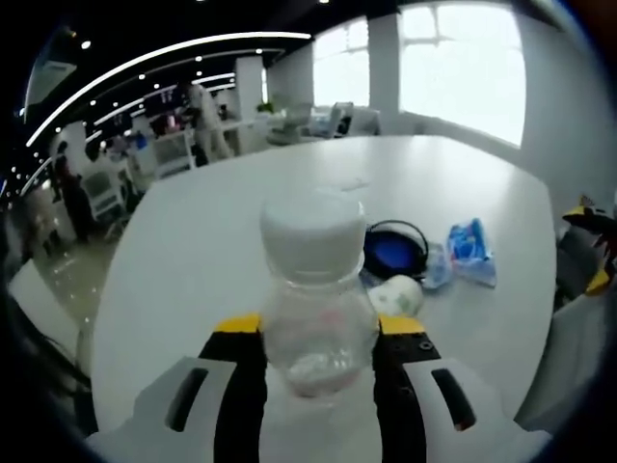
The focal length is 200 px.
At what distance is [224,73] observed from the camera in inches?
158.19

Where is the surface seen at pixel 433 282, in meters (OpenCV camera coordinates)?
(0.164, 0.074, 0.246)

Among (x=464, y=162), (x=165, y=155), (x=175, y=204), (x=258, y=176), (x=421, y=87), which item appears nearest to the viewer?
(x=175, y=204)

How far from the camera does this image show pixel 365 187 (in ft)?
1.74

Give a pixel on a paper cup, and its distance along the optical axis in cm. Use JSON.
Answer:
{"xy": [399, 293], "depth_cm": 18.5}

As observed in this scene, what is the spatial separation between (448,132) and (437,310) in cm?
256.0

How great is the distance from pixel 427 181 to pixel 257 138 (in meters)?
2.80

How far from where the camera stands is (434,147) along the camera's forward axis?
1.07 meters

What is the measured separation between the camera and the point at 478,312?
202 mm

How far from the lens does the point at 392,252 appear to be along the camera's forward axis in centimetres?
29.4

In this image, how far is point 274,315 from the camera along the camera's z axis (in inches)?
3.09

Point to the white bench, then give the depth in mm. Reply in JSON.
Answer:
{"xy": [193, 241], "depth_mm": 359}

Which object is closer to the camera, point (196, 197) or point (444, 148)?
point (196, 197)

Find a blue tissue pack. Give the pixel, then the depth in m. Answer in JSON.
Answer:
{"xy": [471, 253], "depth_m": 0.259}

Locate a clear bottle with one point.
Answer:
(315, 289)

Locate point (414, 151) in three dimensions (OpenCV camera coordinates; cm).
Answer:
(50.1, -39.6, 90.9)

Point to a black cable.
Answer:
(395,253)

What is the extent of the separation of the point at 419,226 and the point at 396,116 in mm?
2825

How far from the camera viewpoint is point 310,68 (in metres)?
3.64

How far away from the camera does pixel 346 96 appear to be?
3220 mm

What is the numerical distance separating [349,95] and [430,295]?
3.89m

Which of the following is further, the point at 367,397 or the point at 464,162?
the point at 464,162
